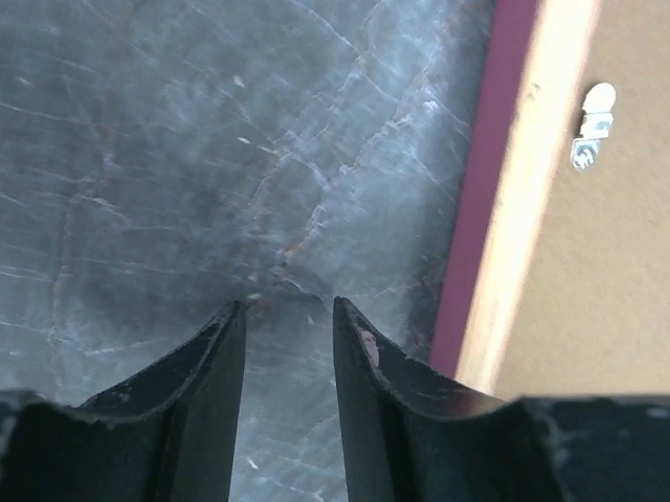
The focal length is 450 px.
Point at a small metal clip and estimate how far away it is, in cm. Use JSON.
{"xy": [598, 104], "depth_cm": 12.8}
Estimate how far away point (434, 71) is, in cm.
12.6
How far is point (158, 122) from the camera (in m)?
0.123
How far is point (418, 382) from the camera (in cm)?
8.0
